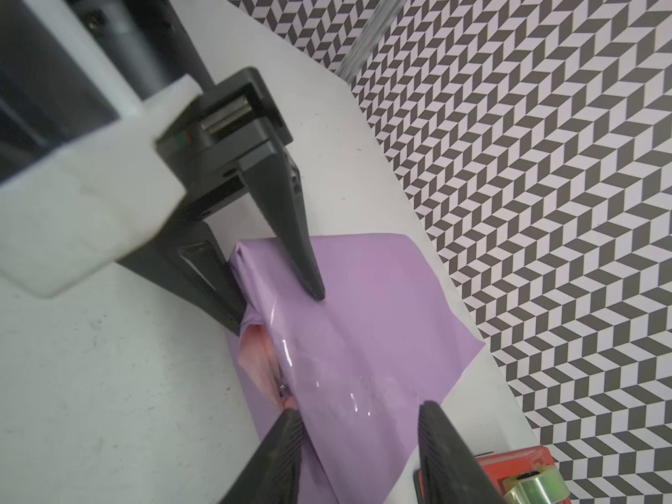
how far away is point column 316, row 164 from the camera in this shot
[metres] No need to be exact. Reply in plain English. Point column 316, row 164 lies at roughly 0.43 metres from the camera.
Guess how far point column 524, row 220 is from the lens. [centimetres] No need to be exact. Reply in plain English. Point column 524, row 220 appears at a camera distance of 47 centimetres.
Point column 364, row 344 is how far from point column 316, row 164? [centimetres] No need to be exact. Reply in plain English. Measured in 3D, the distance from point column 316, row 164 to point column 364, row 344 is 32 centimetres.
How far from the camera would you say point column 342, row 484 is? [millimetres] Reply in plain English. Point column 342, row 484 lies at roughly 120 millimetres from the camera.
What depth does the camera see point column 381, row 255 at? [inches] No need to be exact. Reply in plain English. From the lens, point column 381, row 255 is about 9 inches away.
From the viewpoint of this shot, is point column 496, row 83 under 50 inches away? Yes.
